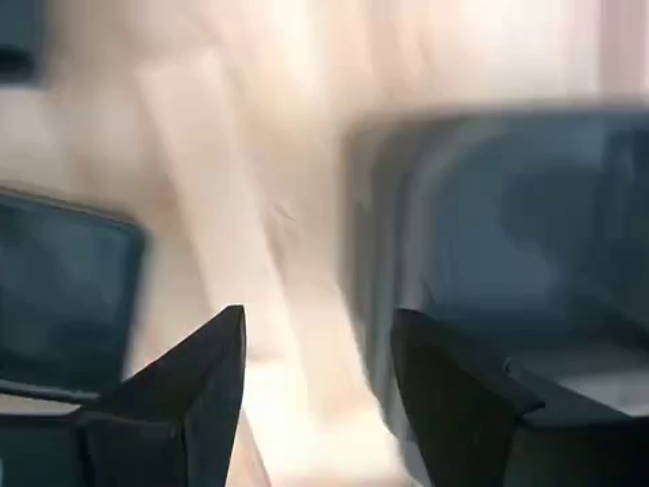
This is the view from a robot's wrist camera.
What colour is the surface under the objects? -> The surface is a light beige.
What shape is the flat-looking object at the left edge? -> Rectangular with rounded corners
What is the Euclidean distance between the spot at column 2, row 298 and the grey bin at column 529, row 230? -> I'd say 33.0 cm.
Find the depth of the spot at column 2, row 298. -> Somewhere near 24.0 cm.
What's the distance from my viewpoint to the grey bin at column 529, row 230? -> Approximately 29.5 cm.
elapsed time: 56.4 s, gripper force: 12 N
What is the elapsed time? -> The elapsed time is 56.4 s.
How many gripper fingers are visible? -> Two
